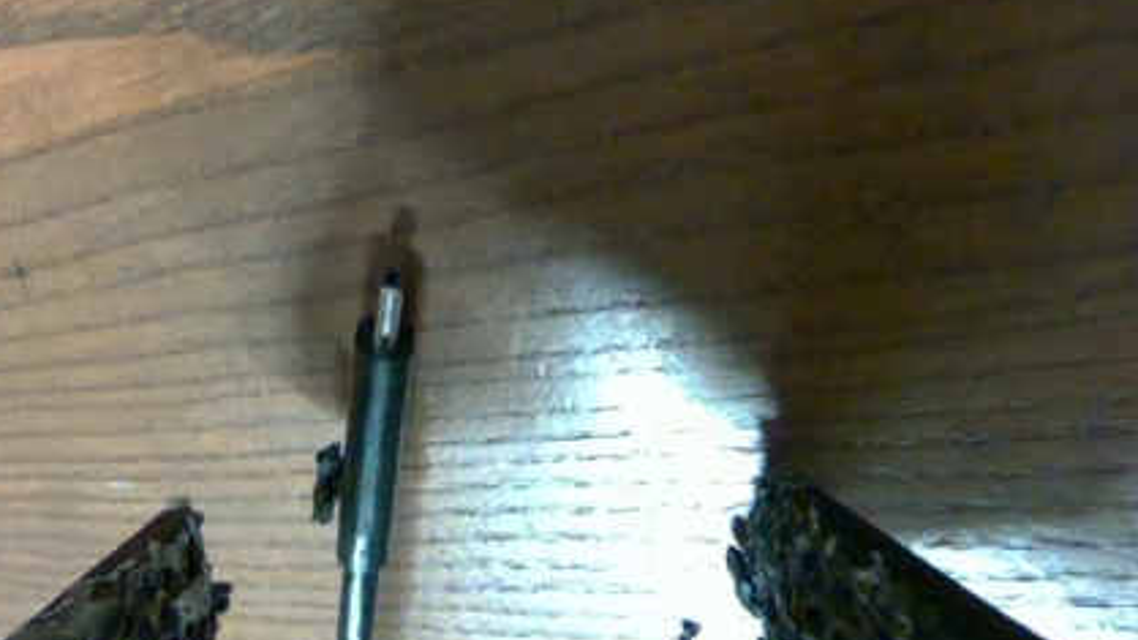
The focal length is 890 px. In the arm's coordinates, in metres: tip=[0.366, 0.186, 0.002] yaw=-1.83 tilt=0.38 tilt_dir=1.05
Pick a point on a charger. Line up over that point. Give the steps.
Charger: pixel (371, 477)
Where the gripper would land: (501, 498)
Error right in the picture ≈ -0.015 m
Error up in the picture ≈ 0.002 m
Picture right, in the arm's axes = (cos(yaw), sin(yaw)) = (cos(-1.83), sin(-1.83)) = (-0.256, -0.967)
Picture up, in the arm's axes = (-sin(yaw), cos(yaw)) = (0.967, -0.256)
Move = error right × picture right + error up × picture up = -0.015 × (-0.256, -0.967) + 0.002 × (0.967, -0.256) = (0.006, 0.014) m
New position = tip + move = (0.366, 0.186) + (0.006, 0.014) = (0.372, 0.200) m
Length of the move = √(0.006² + 0.014²) = 0.015 m
Lined up to begin with (within 0.02 m)? 0.015 < 0.02, so yes
